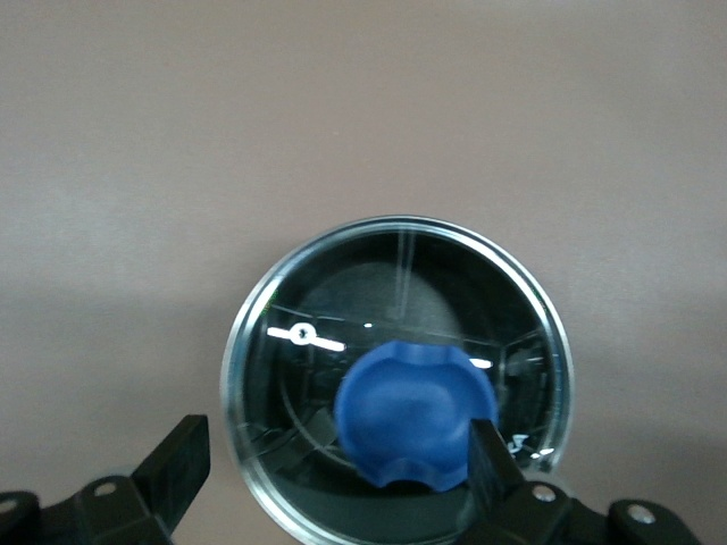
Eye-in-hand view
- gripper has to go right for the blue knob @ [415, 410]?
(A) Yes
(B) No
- A
